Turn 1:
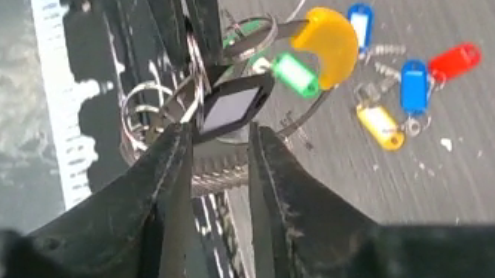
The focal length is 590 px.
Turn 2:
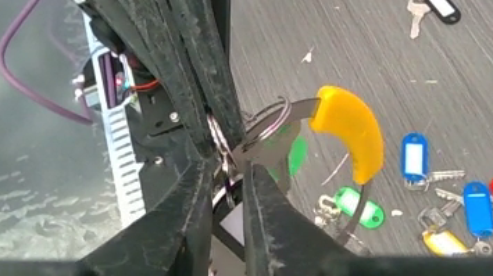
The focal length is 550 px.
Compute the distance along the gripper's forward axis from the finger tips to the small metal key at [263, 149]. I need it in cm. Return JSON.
{"estimate_cm": 1.3}

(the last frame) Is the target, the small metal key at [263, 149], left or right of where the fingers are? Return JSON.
{"estimate": "right"}

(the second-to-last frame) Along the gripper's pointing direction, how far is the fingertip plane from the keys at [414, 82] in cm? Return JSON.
{"estimate_cm": 22.5}

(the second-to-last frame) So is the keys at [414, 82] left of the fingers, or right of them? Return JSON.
{"estimate": "right"}

